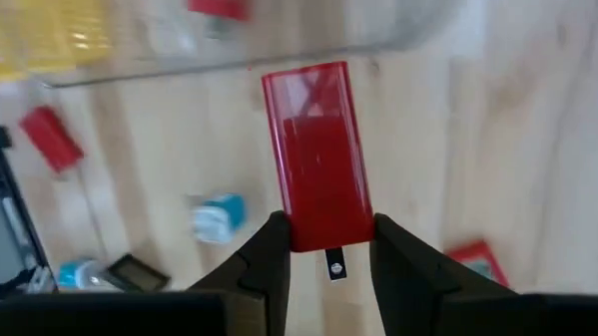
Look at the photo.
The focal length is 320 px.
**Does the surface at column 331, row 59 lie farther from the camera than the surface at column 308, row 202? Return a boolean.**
True

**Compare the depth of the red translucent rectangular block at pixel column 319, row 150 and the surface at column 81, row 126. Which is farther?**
surface at column 81, row 126

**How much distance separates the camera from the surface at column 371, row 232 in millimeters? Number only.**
94

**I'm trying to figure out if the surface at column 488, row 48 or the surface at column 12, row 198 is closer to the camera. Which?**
surface at column 488, row 48

